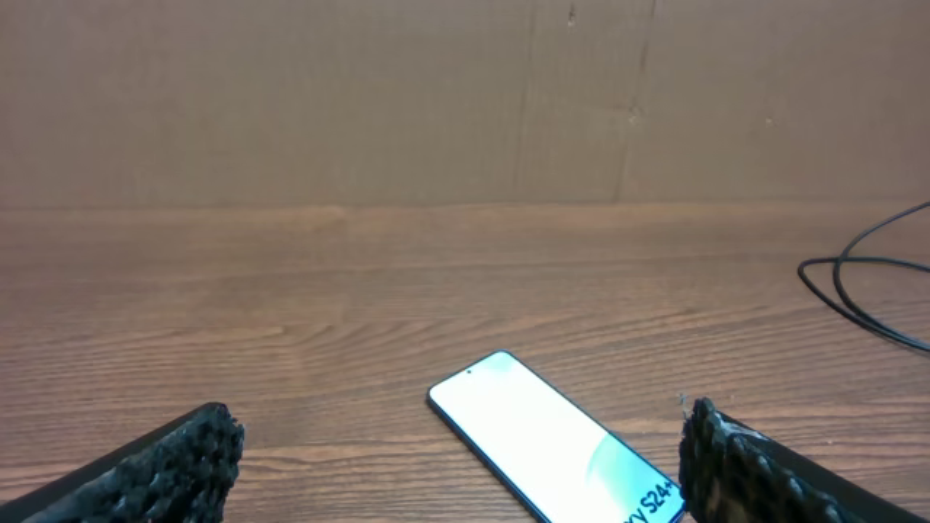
### how far the phone from gripper fingers
Give it in metres. Roughly is fine.
0.21 m, roughly.

